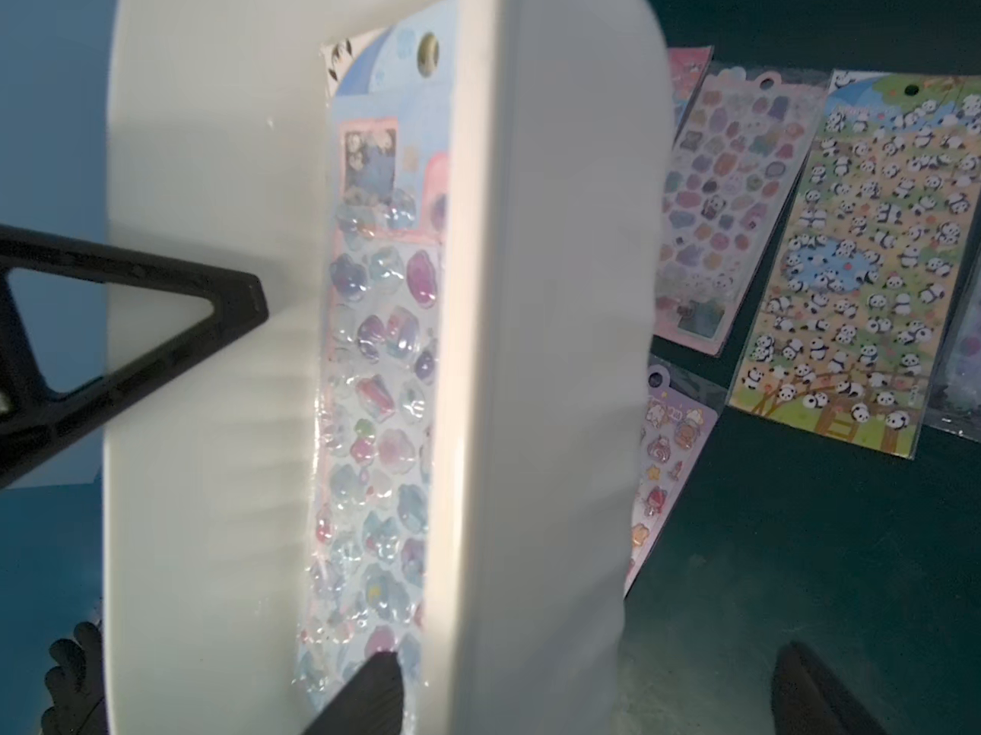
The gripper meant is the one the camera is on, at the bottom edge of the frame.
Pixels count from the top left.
Q: Is the sticker sheet located at x=844, y=337 less than 20 cm away from the gripper tips or not? (Y/N)
A: N.
